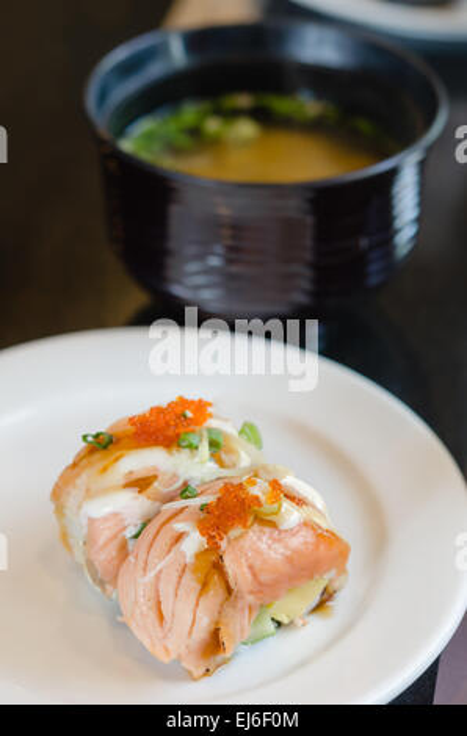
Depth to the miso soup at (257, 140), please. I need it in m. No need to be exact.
0.51
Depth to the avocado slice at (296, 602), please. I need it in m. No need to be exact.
0.38
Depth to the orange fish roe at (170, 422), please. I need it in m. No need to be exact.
0.40
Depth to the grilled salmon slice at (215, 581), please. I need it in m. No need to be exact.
0.37
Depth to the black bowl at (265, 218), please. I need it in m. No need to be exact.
0.43
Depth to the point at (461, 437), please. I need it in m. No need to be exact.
0.45
